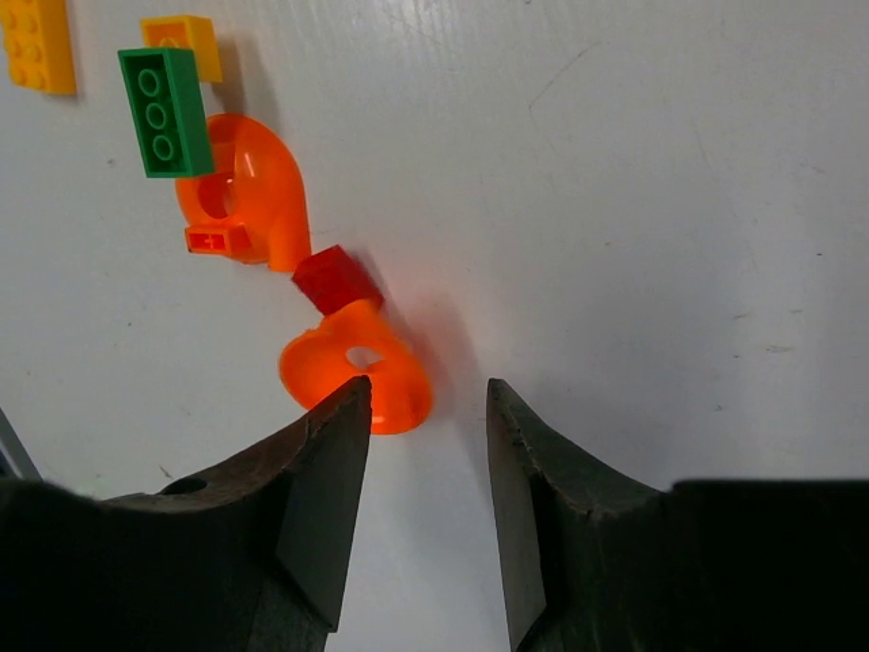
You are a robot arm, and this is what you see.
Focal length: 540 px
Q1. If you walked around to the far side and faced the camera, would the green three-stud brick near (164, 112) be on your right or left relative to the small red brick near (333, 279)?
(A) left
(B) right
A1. B

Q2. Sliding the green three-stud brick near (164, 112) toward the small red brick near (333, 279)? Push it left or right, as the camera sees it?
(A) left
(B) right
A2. B

